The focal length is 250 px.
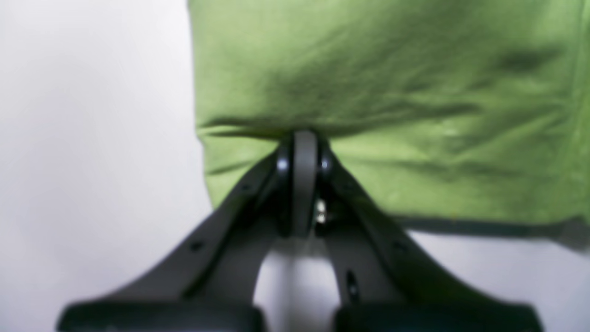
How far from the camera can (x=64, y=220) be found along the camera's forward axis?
0.435 feet

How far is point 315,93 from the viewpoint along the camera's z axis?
105mm

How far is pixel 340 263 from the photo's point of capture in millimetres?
87

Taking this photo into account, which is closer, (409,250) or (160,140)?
(409,250)

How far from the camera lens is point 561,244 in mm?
129

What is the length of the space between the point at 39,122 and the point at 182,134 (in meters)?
0.079

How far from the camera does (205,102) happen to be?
10.9 centimetres

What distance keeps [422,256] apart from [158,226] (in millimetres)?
123

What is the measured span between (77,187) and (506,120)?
21.3 cm

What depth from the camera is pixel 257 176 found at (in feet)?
0.304

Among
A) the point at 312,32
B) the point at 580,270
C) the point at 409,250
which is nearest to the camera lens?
the point at 409,250

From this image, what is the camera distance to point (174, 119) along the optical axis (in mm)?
122

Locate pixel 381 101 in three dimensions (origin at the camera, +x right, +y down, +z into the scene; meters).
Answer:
(0.035, -0.029, 0.108)

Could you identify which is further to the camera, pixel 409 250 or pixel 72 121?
pixel 72 121

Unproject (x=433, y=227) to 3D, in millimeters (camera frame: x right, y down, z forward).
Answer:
(71, 31, 132)

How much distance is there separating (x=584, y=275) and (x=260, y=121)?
0.189 m

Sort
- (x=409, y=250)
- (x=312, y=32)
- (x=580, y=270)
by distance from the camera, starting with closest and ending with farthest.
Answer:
(x=409, y=250), (x=312, y=32), (x=580, y=270)

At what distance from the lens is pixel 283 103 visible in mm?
106

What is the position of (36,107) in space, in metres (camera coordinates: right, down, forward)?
(-0.137, -0.032, 0.127)

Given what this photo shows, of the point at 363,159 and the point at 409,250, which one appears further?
the point at 363,159

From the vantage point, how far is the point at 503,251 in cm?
13.2

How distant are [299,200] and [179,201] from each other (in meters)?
0.066

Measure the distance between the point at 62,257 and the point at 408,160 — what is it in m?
0.189
